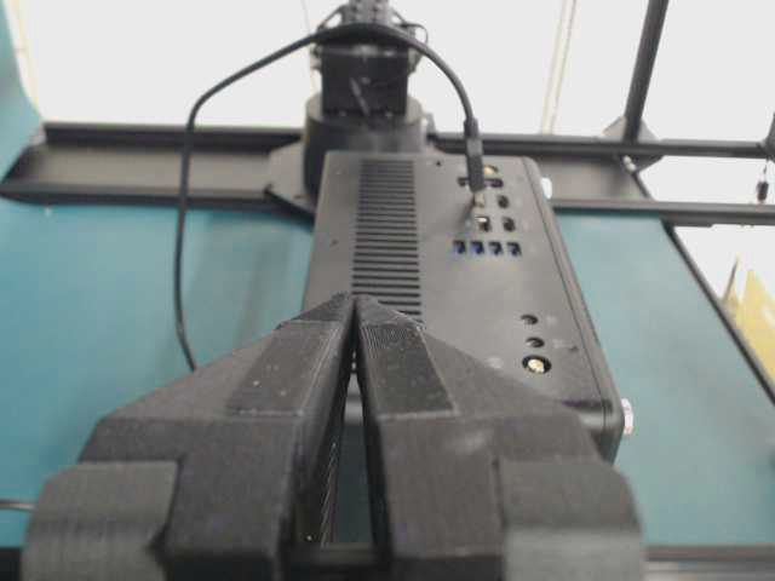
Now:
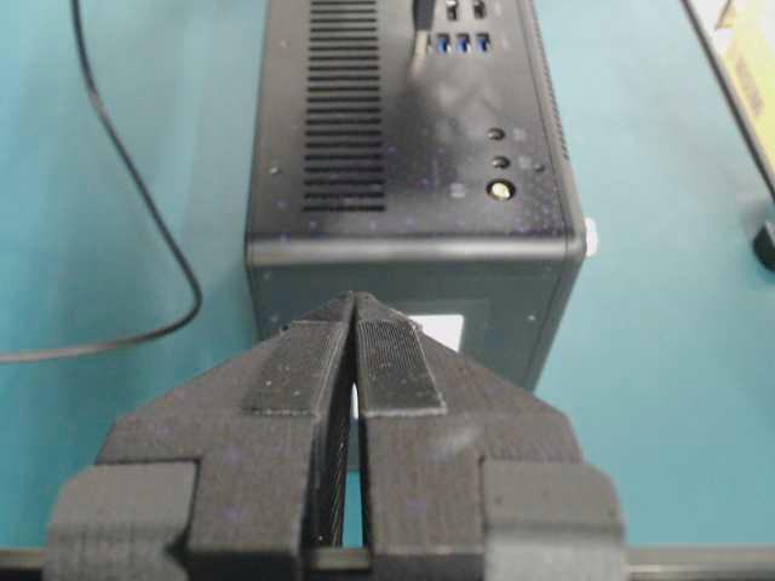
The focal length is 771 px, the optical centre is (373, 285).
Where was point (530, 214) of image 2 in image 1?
[567, 387]
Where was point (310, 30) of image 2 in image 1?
[356, 233]
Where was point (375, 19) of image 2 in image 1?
[415, 228]
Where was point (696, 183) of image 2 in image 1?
[720, 424]
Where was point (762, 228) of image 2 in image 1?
out of view
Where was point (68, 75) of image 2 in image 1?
[115, 299]
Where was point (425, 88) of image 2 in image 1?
[461, 281]
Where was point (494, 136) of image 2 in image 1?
[527, 321]
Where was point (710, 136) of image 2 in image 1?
[728, 381]
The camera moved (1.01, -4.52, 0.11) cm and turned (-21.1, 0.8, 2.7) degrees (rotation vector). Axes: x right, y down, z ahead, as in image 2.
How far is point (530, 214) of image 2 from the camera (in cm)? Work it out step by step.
In image 1: (567, 387)
Lens distortion: small
Without the rotation = (567, 387) rotated by (21.1, -0.8, -2.7) degrees = (557, 90)
Parallax in y = 90 - 214 = -124 px
Pixels from centre = 90 - 285 = -195 px
Depth = (focal length * move down - pixels from centre * move ahead) / parallax = (771 * (-4.52) - (-195) * 0.11) / (-124) = (-3484.92 - (-21.45)) / (-124) = -3463.47 / (-124) = 27.9 cm
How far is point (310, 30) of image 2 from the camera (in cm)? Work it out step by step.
In image 1: (356, 233)
Lens distortion: small
Without the rotation = (356, 233) rotated by (21.1, -0.8, -2.7) degrees = (333, -73)
Parallax in y = -73 - 30 = -103 px
Pixels from centre = -73 - 285 = -358 px
Depth = (focal length * move down - pixels from centre * move ahead) / parallax = (771 * (-4.52) - (-358) * 0.11) / (-103) = (-3484.92 - (-39.38)) / (-103) = -3445.54 / (-103) = 33.5 cm
